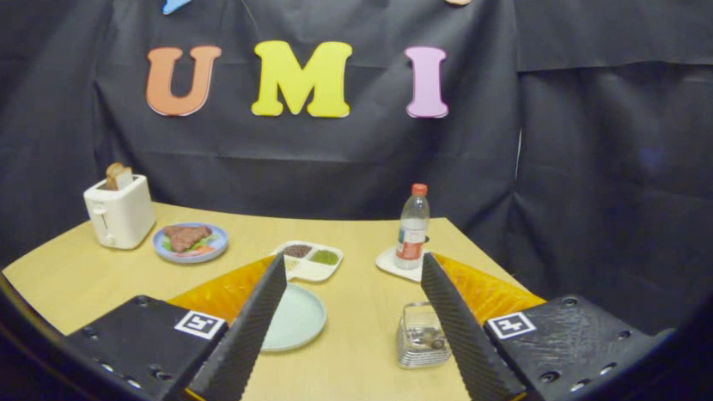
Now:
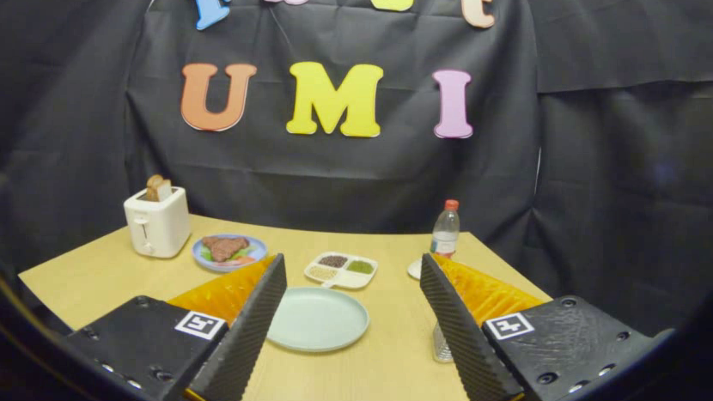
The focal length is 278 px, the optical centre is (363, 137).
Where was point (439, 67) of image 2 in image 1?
[412, 44]
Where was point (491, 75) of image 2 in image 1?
[468, 54]
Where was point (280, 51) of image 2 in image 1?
[245, 32]
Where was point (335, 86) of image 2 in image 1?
[301, 65]
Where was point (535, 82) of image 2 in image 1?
[515, 60]
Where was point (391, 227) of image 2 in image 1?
[359, 214]
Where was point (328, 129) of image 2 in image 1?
[295, 109]
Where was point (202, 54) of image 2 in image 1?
[167, 38]
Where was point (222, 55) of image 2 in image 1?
[187, 38]
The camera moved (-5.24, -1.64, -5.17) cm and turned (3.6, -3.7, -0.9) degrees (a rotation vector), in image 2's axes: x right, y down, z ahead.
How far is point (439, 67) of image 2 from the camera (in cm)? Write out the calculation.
In image 1: (412, 44)
Lens distortion: too large to triangulate
Depth ≈ 108.2 cm
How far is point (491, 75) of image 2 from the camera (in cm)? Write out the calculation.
In image 1: (468, 54)
Lens distortion: too large to triangulate
Depth ≈ 107.3 cm
